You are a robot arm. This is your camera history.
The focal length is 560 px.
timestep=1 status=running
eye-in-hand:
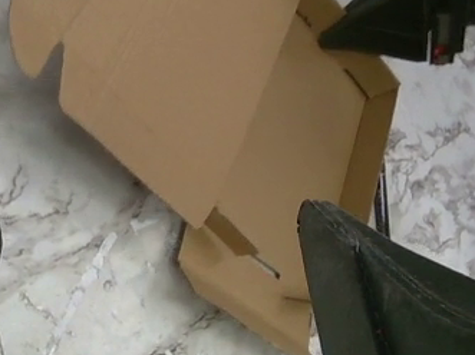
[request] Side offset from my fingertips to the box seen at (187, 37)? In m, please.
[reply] 0.014 to the right
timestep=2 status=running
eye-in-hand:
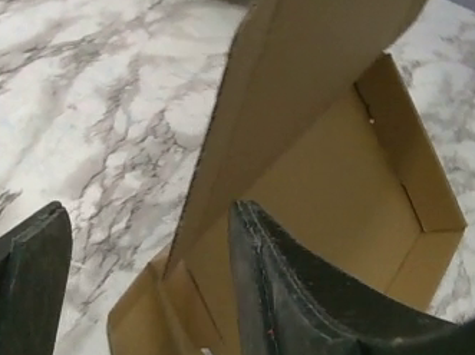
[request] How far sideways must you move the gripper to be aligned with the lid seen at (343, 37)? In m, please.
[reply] 0.075 to the right
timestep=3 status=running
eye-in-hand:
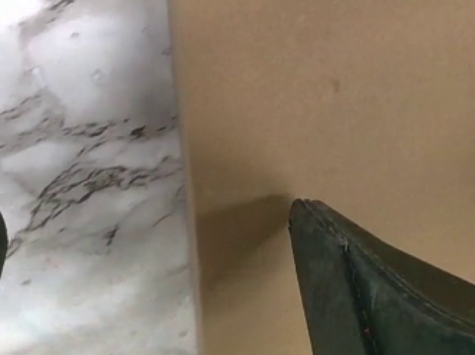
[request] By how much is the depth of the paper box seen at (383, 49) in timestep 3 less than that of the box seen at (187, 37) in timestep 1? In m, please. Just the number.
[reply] 0.151
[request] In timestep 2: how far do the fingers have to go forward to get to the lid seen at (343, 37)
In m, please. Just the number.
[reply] 0.093
